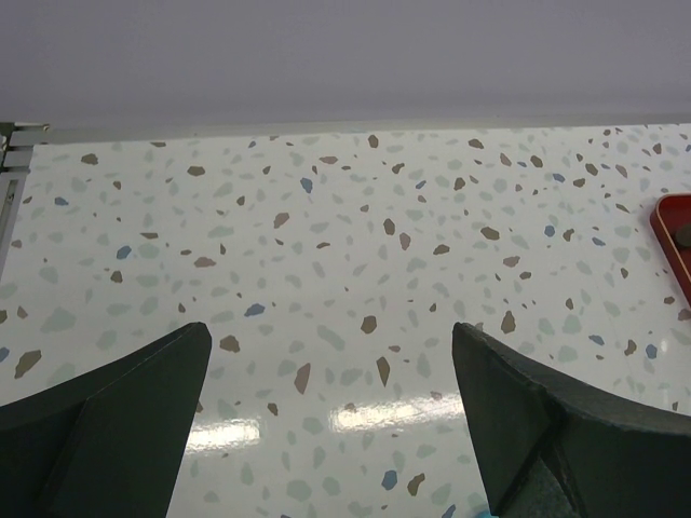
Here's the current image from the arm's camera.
Query: Estimate depth: the spot at column 545, row 290. [metres] Number only.
Result: 0.438
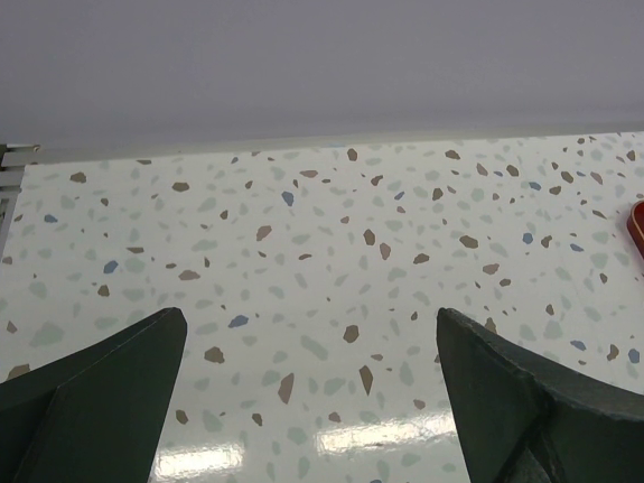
Query: Estimate depth: the spot at column 446, row 221. [metres] Number only.
Result: 0.497
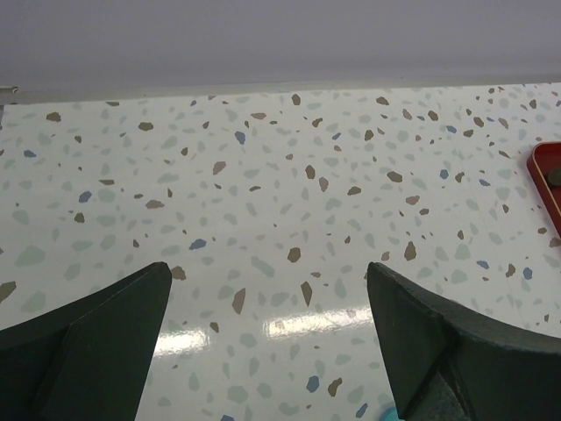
Query: Estimate depth: the spot at column 151, row 256. [metres] Number only.
Result: 0.374
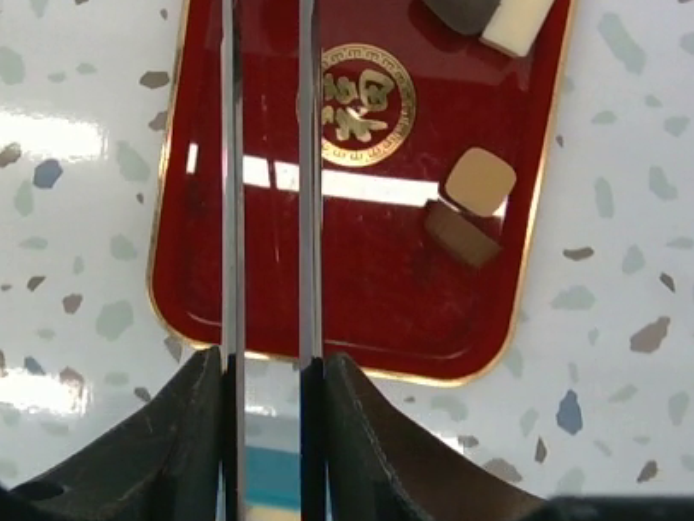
Query: Estimate depth: the spot at column 130, row 330. [metres] Number only.
Result: 0.317
